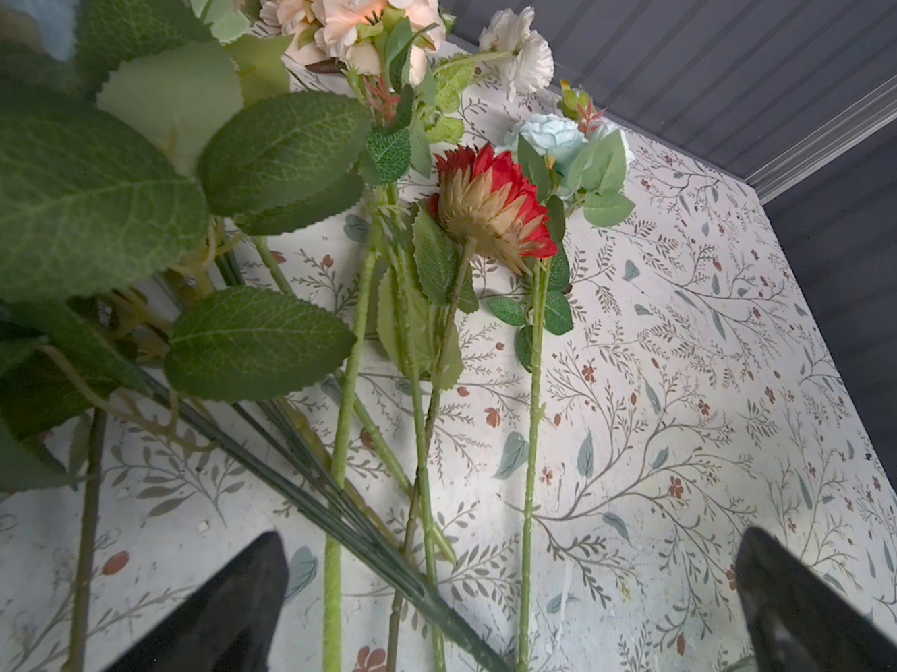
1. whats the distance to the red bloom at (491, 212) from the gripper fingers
21.0 cm.
